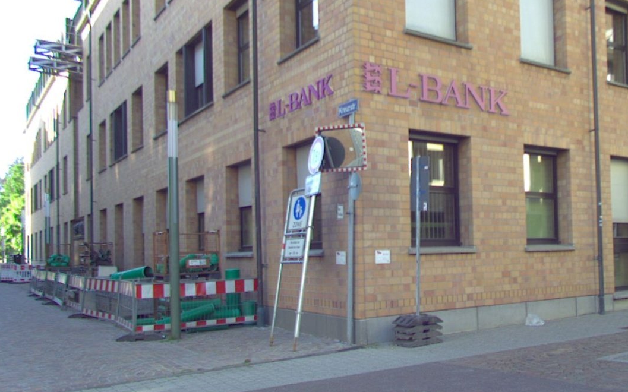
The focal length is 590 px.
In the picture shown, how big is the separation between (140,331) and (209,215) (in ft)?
15.3

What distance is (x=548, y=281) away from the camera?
38.4 ft

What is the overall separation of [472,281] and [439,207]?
4.85 feet

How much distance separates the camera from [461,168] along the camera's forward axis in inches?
439

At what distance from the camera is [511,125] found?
11.5 metres

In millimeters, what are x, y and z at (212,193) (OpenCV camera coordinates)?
(-2478, -51, 15066)

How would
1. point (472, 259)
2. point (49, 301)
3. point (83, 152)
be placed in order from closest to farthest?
1. point (472, 259)
2. point (49, 301)
3. point (83, 152)

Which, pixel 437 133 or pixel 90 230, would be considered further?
pixel 90 230

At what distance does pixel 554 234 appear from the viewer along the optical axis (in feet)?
40.9

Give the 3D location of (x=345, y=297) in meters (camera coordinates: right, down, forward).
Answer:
(0.53, 1.64, 9.73)

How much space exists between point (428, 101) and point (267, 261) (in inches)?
181

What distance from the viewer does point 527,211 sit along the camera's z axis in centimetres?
1160

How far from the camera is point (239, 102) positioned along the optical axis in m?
13.8

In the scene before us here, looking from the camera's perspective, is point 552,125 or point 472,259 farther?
point 552,125

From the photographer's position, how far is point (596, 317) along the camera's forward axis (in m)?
12.0

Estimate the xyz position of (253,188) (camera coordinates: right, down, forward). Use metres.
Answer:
(-1.27, -0.15, 12.99)

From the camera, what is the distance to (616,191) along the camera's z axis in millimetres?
13620

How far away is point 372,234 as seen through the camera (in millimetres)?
9608

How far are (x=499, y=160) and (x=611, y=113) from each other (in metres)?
4.05

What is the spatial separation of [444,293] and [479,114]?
3.37 m

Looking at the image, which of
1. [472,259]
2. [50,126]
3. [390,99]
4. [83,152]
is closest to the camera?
[390,99]

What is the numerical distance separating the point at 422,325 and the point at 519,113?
16.4 feet

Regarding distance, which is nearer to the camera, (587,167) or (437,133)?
(437,133)
